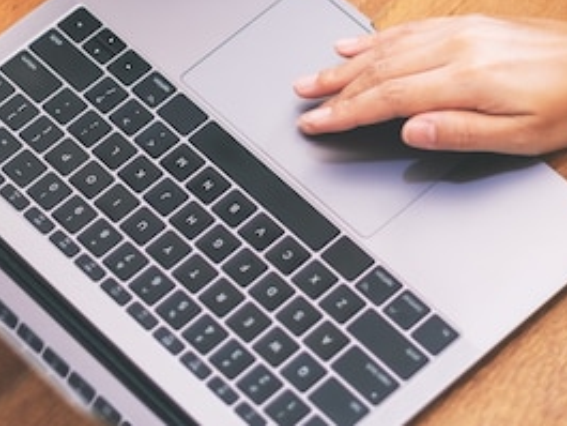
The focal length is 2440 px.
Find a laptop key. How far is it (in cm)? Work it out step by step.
Location: (264, 185)
Opposite edges: (197, 129), (330, 240)
Span in the image = sqrt((330 - 197)^2 + (240 - 129)^2) = 173 px
Actual span: about 8.4 cm
Distance = focal length * actual span / span in the image = 2440 * 8.4 / 173 = 118.5 cm
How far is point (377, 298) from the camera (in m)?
1.15
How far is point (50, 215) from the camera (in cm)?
117.9
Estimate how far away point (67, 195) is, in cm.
118.4
